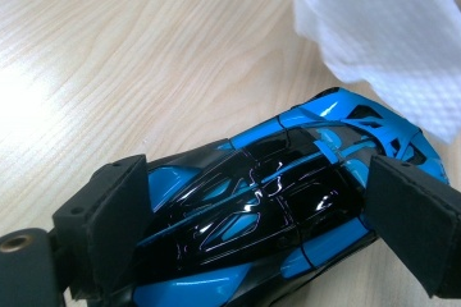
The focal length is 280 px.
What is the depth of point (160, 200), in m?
0.097
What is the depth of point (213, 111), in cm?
16.2
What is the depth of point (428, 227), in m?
0.064
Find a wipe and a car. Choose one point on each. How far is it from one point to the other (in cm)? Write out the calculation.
Wipe: at (429, 86), depth ≈ 12.0 cm
Car: at (258, 223), depth ≈ 9.2 cm
Offset in the image plane ≈ 9.4 cm
Depth offset = 12.0 - 9.2 = 2.8 cm
Straight-line distance = √(offset in the image plane² + depth offset²) = √(9.4² + 2.8²) = 9.8 cm
